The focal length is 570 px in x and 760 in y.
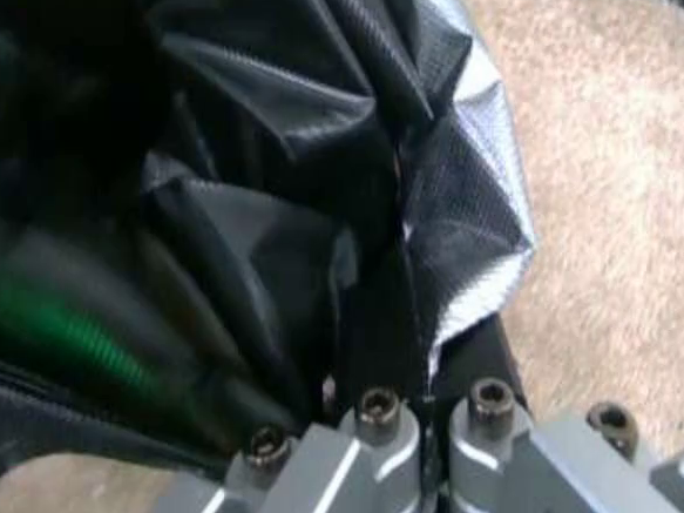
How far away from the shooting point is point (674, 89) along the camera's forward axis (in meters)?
0.470

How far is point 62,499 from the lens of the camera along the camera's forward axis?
324 millimetres

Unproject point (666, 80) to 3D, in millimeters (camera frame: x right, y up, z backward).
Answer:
(283, 115, -473)

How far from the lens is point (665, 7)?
0.498 meters

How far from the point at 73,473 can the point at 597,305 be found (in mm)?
348

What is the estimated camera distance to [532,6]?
489 mm

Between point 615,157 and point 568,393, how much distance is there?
16.1 cm

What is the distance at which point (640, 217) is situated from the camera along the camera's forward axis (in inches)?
16.84

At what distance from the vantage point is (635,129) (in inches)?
17.92

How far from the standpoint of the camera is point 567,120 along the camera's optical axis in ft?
1.487

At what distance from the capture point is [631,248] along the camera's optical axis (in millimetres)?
418

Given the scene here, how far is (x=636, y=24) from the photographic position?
1.609 ft

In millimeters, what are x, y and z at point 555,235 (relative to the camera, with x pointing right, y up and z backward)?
(160, 12, -418)

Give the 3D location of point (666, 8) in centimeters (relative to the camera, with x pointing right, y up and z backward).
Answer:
(30.0, 17.1, -49.8)
